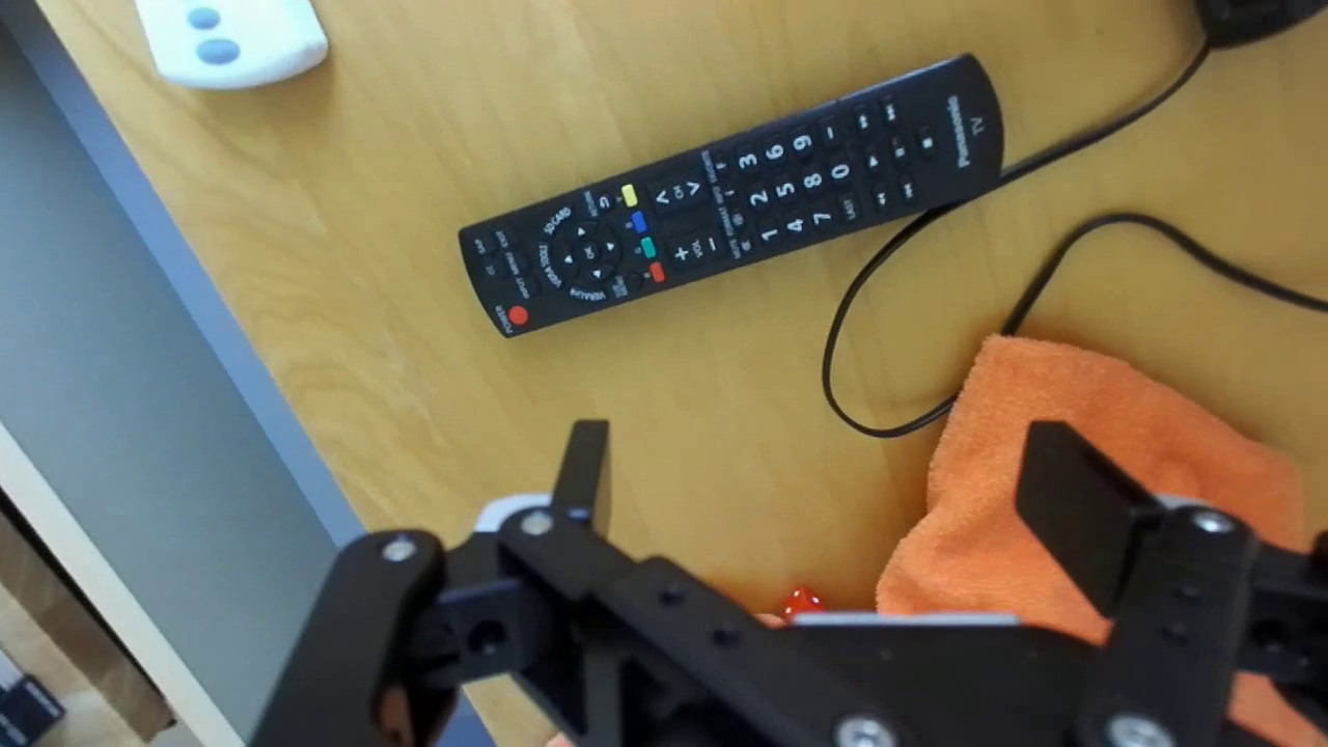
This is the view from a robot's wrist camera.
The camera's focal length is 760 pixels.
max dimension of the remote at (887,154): 0.21 m.
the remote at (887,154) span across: 0.05 m.
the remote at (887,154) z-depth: 0.28 m.
